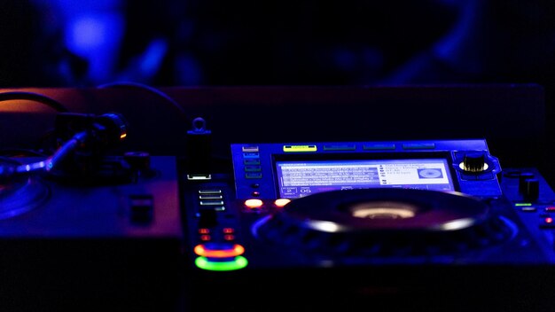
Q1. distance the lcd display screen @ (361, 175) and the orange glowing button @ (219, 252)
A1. ~0.189 metres

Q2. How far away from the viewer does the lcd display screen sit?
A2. ~0.977 metres

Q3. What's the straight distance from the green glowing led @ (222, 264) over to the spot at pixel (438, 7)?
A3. ~0.427 metres

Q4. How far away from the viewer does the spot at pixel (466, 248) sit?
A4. ~0.826 metres

